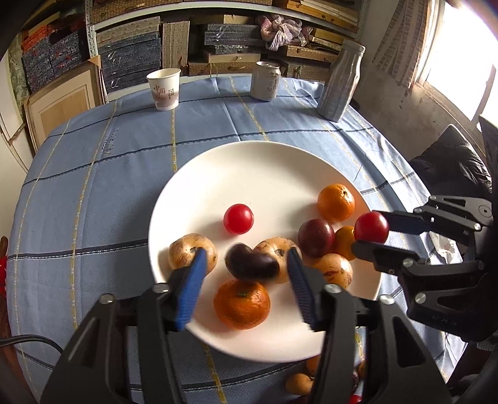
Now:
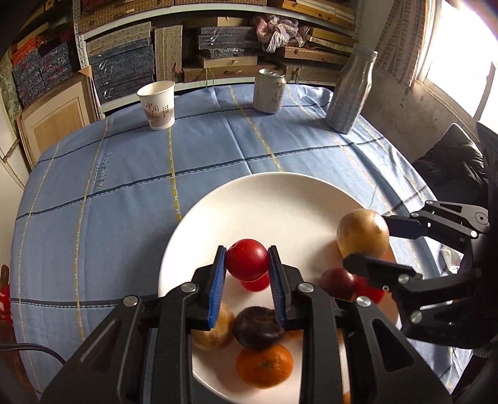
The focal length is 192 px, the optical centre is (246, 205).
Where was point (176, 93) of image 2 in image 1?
[181, 82]
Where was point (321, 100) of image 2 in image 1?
[316, 93]
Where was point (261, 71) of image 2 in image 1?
[259, 62]
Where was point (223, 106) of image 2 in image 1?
[222, 93]
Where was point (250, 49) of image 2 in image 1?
[254, 47]
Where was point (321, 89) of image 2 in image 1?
[316, 83]
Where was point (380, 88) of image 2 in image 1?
[380, 90]
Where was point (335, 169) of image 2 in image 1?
[321, 148]
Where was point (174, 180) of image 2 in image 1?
[174, 148]
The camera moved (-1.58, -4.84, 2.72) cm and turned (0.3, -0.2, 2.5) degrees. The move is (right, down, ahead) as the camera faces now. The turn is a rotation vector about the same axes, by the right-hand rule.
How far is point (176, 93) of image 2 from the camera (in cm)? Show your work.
In image 1: (181, 82)
Lens distortion: too large to triangulate
Estimated depth ≈ 98.8 cm
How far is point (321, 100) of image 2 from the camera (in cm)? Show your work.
In image 1: (316, 93)
Lens distortion: too large to triangulate
Estimated depth ≈ 45.3 cm
